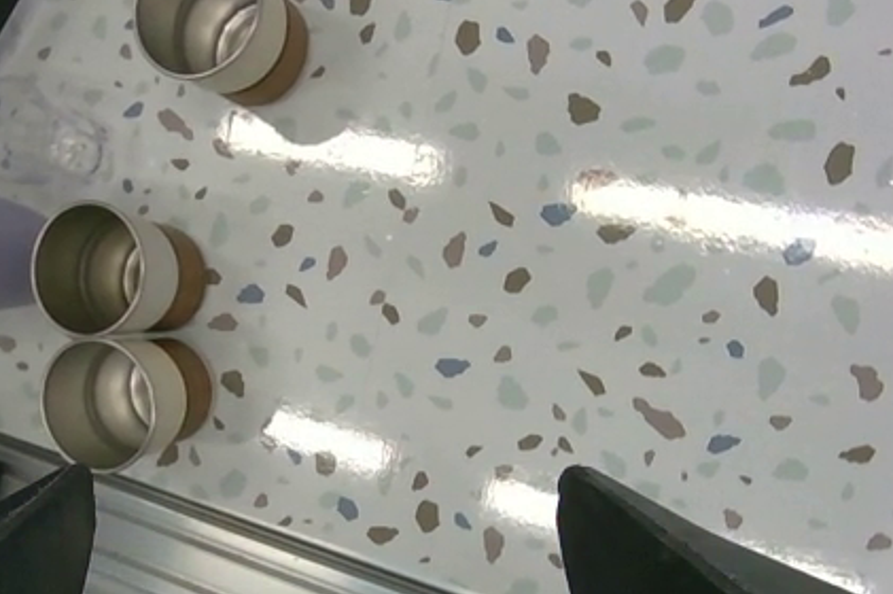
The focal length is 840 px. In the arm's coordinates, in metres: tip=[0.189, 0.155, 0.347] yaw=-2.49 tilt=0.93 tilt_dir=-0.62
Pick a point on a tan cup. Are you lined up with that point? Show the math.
Tan cup: pixel (217, 24)
Where the gripper would land if lowered vertically: (552, 418)
Error right in the picture ≈ -0.193 m
Error up in the picture ≈ 0.235 m
Picture right, in the arm's axes = (cos(yaw), sin(yaw)) = (cos(-2.49), sin(-2.49)) = (-0.795, -0.606)
Picture up, in the arm's axes = (-sin(yaw), cos(yaw)) = (0.606, -0.795)
Move = error right × picture right + error up × picture up = -0.193 × (-0.795, -0.606) + 0.235 × (0.606, -0.795) = (0.296, -0.070) m
Goal = tip + move = (0.189, 0.155) + (0.296, -0.070) = (0.485, 0.085) m
Length of the move = √(0.296² + (-0.070)²) = 0.304 m
Lined up (within 0.02 m)? 0.304 ≥ 0.02, so no
